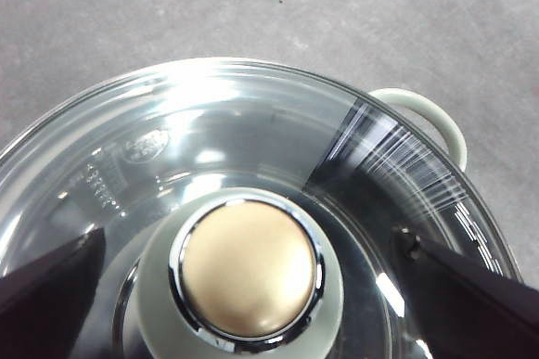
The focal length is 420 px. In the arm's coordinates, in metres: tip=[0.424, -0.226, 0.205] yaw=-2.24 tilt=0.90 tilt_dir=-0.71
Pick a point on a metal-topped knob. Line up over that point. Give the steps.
Metal-topped knob: pixel (248, 270)
Going straight down, the gripper lands at: (248, 239)
Gap right in the picture ≈ -0.001 m
Gap up in the picture ≈ -0.011 m
Picture right, in the arm's axes = (cos(yaw), sin(yaw)) = (cos(-2.24), sin(-2.24)) = (-0.620, -0.784)
Picture up, in the arm's axes = (-sin(yaw), cos(yaw)) = (0.784, -0.620)
Move = gap right * picture right + gap up * picture up = -0.001 * (-0.620, -0.784) + (-0.011) * (0.784, -0.620) = (-0.008, 0.008) m
New position = tip + move = (0.424, -0.226) + (-0.008, 0.008) = (0.416, -0.218) m
Length of the move = sqrt((-0.008)^2 + 0.008^2) = 0.011 m
Lined up before moving (within 0.02 m)? 0.011 < 0.02, so yes
